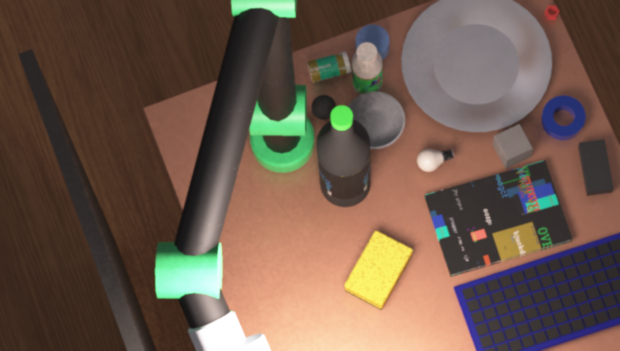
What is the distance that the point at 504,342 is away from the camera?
10.048ft

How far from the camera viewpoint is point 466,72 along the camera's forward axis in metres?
3.203

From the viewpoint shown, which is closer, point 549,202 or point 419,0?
point 549,202

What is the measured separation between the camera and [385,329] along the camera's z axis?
3.089 meters

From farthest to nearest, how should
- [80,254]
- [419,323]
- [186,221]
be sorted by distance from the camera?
[80,254], [419,323], [186,221]

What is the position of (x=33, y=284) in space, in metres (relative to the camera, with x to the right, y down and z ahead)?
(-0.496, 0.196, 3.792)

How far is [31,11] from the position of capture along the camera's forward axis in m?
3.955

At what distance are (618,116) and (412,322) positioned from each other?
3.034 ft

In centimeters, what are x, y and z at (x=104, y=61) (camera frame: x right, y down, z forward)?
(-38.0, -21.1, 391.9)

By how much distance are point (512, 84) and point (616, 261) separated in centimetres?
31.7

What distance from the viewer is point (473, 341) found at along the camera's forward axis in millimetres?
3066

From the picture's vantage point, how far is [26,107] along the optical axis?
3.897 m

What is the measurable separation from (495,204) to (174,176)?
18.96 inches

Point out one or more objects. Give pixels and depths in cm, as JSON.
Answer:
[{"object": "ball", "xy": [323, 107], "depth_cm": 315.9}]

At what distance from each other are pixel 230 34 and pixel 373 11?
4.184 ft

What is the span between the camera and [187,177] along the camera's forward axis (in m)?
3.171

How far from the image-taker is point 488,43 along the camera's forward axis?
3216 mm

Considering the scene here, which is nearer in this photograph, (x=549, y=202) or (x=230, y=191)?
(x=230, y=191)
